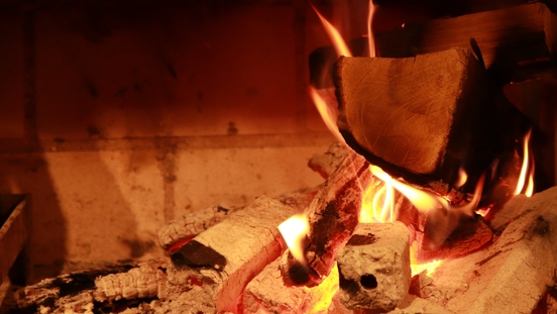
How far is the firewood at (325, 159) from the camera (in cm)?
99.6
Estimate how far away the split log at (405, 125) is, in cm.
85.4
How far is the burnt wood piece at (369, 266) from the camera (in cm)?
82.7
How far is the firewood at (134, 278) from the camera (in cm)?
93.9
